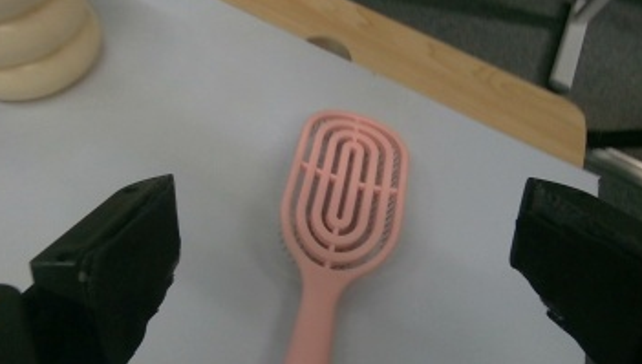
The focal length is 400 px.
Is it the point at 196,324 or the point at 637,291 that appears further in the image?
the point at 196,324

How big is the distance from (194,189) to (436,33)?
1.267 metres

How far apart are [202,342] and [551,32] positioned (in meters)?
1.638

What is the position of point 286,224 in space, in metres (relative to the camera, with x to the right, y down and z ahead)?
(-0.020, 0.024, 0.226)

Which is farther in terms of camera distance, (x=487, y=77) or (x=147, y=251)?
(x=487, y=77)

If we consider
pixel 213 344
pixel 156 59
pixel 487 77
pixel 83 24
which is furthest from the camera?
pixel 487 77

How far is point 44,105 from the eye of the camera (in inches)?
10.50

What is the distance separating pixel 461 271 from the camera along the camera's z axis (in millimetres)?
270

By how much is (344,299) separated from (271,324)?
0.154ft

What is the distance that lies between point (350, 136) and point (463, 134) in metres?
0.115

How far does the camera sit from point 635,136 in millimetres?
1102

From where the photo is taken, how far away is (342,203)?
243 mm

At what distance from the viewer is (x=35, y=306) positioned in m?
0.061

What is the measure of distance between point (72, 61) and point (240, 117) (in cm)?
11.9

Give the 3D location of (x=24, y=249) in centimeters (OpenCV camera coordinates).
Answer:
(-17.3, 4.0, 22.4)

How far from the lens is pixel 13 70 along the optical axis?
0.784ft

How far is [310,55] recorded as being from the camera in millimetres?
334

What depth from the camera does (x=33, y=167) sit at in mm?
246

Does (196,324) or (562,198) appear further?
(196,324)

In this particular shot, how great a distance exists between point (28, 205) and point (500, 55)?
4.659ft

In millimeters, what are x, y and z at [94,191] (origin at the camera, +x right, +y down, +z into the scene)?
(-145, 6, 247)

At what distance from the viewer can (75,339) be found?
0.062 m

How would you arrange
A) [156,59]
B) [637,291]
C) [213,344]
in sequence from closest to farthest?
[637,291] → [213,344] → [156,59]
